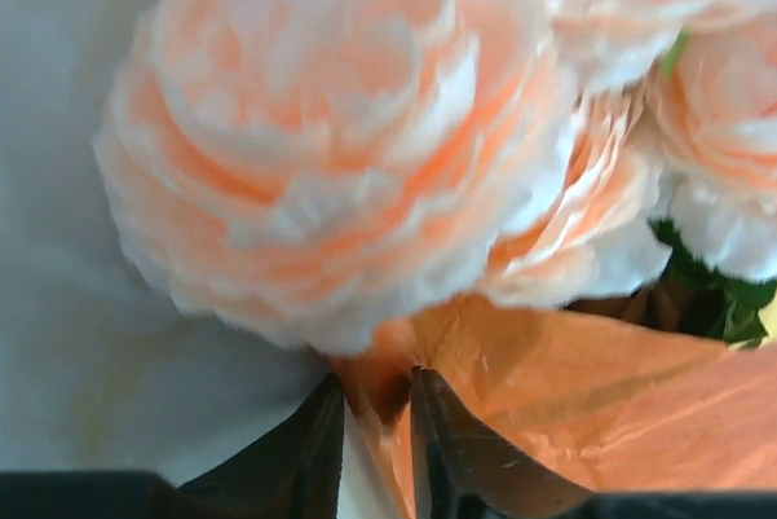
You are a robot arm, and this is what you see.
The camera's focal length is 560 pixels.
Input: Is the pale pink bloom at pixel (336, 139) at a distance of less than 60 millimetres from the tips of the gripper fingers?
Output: No
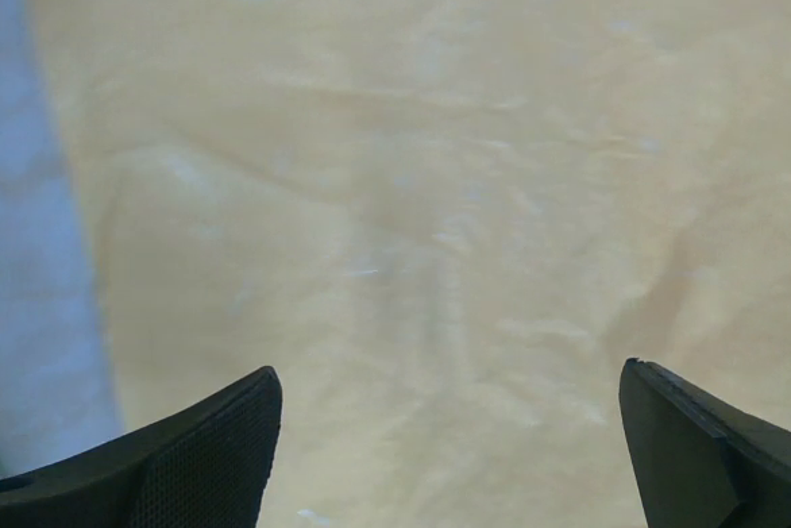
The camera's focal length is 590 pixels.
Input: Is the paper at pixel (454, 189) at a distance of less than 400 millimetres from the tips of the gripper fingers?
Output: Yes
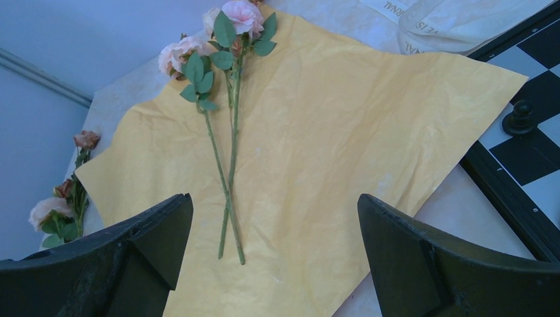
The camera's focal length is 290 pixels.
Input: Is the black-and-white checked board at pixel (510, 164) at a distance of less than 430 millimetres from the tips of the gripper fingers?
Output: Yes
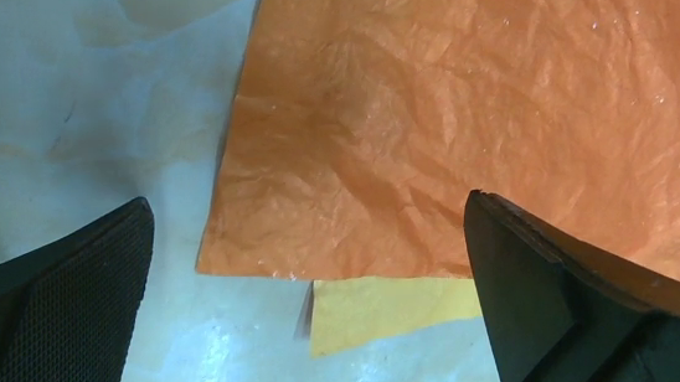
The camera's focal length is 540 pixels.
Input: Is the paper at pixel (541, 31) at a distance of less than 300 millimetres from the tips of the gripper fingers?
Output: Yes
